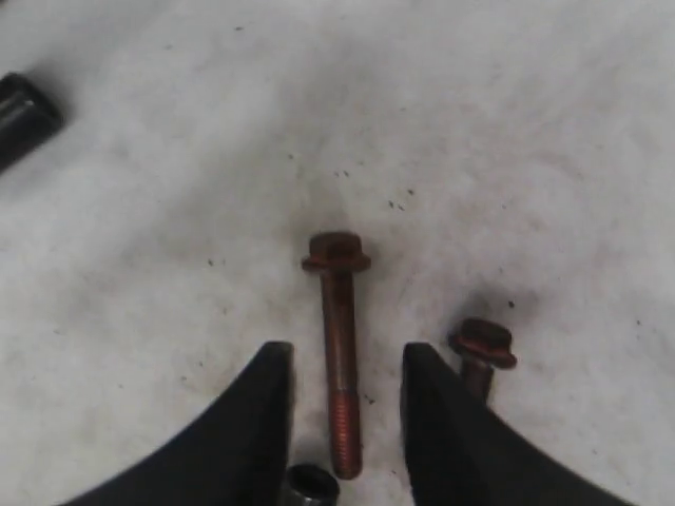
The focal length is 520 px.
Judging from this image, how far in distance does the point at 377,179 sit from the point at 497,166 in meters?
0.038

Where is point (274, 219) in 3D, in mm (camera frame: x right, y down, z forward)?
(-19, -3, 156)

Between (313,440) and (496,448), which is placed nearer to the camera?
(496,448)

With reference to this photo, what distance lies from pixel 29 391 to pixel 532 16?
0.612 ft

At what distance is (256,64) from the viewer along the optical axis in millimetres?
151

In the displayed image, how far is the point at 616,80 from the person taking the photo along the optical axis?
0.165m

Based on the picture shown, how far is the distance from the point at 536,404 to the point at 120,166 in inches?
5.88

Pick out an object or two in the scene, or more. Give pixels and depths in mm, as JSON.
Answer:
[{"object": "table", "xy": [550, 128], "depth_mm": 164}, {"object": "sleeve", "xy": [311, 487], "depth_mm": 157}]

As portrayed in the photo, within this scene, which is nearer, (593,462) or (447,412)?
(447,412)

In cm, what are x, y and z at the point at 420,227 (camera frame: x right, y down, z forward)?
(2.5, -0.1, 16.2)

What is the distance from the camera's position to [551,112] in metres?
0.164

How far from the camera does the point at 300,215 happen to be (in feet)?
0.515

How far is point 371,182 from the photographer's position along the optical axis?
0.159m

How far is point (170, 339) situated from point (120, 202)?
43 millimetres

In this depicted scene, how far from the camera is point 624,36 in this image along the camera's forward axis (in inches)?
6.46

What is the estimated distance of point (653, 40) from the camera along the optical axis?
0.543 feet

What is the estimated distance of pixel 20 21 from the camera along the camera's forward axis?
0.468 ft
